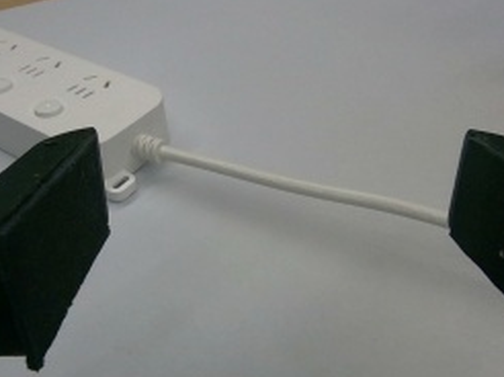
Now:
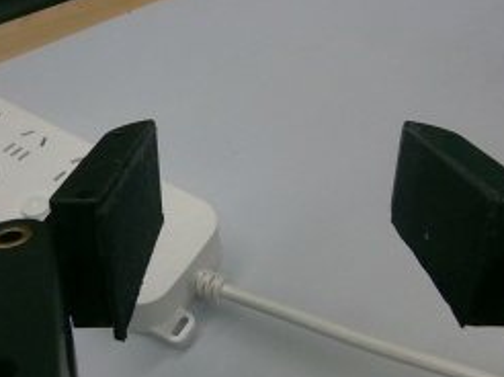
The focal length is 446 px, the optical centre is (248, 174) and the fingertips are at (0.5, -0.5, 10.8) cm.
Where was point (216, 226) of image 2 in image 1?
[160, 101]
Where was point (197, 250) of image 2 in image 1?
[138, 117]
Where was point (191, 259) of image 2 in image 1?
[130, 122]
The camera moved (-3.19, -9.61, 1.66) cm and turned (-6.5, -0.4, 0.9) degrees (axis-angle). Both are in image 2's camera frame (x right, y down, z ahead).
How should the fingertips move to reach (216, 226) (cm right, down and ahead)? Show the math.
Same point in image 1: (160, 101)
Lens distortion: small
With the camera's turn undone = (160, 101) rotated by (6.5, 0.4, -0.9) degrees = (159, 49)
Parallax in y = 49 - 226 = -177 px
Pixels from centre = 49 - 174 = -125 px
Depth = (focal length × move down - pixels from centre × move ahead) / parallax = (446 × (-9.61) - (-125) × 1.66) / (-177) = (-4286.06 - (-207.5)) / (-177) = -4078.56 / (-177) = 23.0 cm
Right of the camera = (x - centre x) × depth / focal length = (216 - 248) × 23.0 / 446 = -1.7 cm
Down from the camera = (y - centre y) × depth / focal length = (226 - 174) × 23.0 / 446 = 2.7 cm
Offset = (right, down, depth) - fingertips = (-1.7, 2.7, 23.0) - (0.5, -0.5, 10.8) = (-2.2, 3.2, 12.2) cm
Between the fingers? no
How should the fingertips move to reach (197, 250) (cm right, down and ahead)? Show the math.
Same point in image 1: (138, 117)
Lens distortion: small
With the camera's turn undone = (138, 117) rotated by (6.5, 0.4, -0.9) degrees = (138, 67)
Parallax in y = 67 - 250 = -183 px
Pixels from centre = 67 - 174 = -107 px
Depth = (focal length × move down - pixels from centre × move ahead) / parallax = (446 × (-9.61) - (-107) × 1.66) / (-183) = (-4286.06 - (-177.62)) / (-183) = -4108.44 / (-183) = 22.5 cm
Right of the camera = (x - centre x) × depth / focal length = (197 - 248) × 22.5 / 446 = -2.6 cm
Down from the camera = (y - centre y) × depth / focal length = (250 - 174) × 22.5 / 446 = 3.8 cm
Offset = (right, down, depth) - fingertips = (-2.6, 3.8, 22.5) - (0.5, -0.5, 10.8) = (-3.1, 4.3, 11.7) cm
Between the fingers? no
